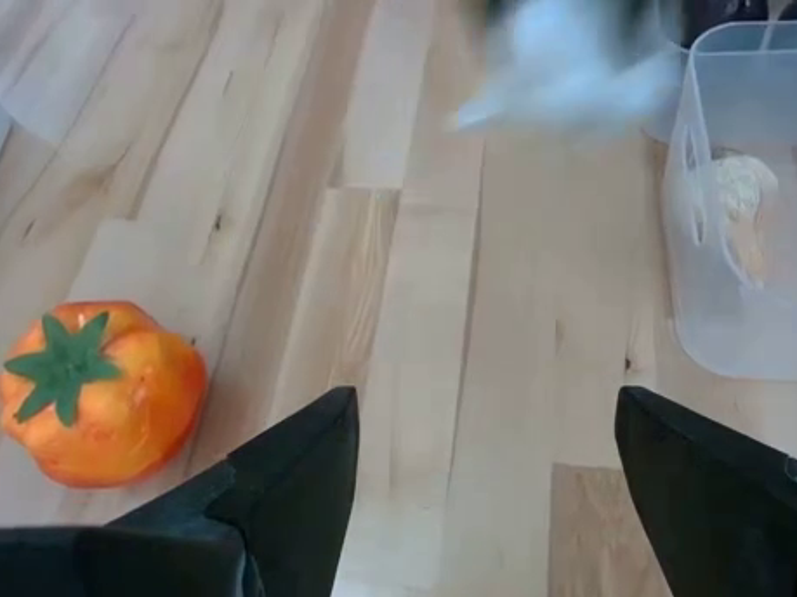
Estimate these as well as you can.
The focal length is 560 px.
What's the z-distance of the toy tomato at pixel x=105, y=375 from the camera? 21.5 centimetres, roughly.
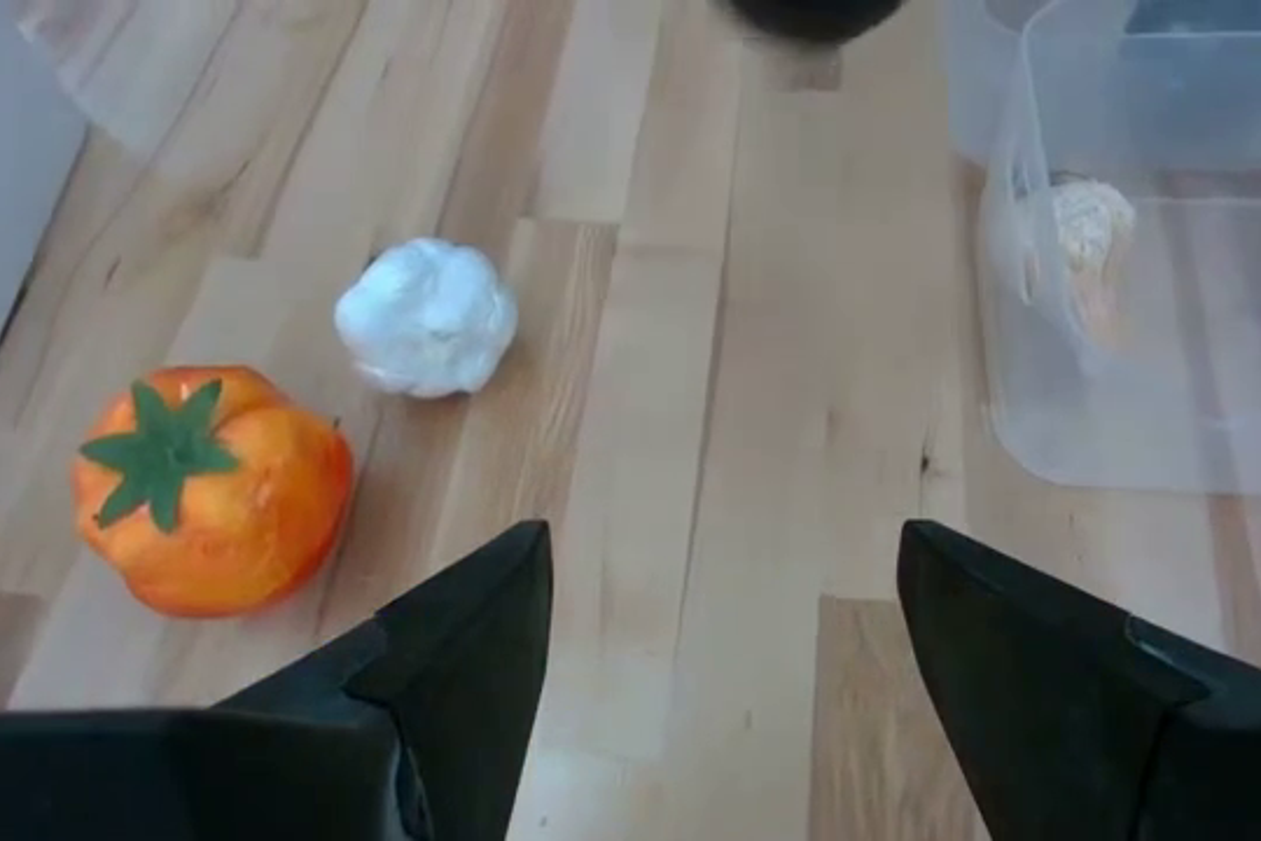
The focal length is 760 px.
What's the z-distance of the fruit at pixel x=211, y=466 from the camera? 21.3 centimetres, roughly.
